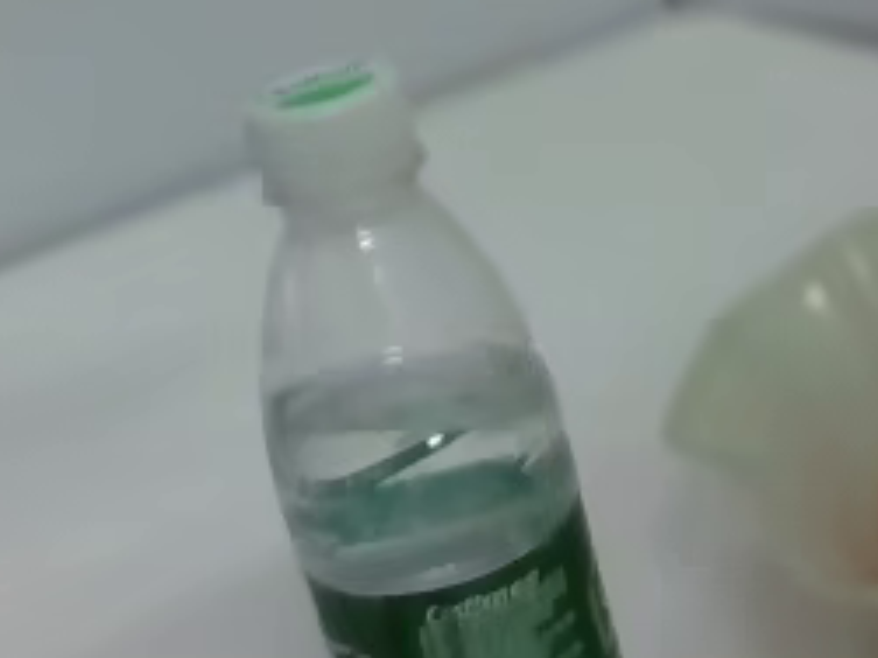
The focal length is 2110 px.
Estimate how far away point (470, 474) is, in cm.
41.0
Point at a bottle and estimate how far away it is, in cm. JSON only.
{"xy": [425, 467], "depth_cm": 40.9}
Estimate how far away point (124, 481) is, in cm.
67.3
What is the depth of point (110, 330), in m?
0.794
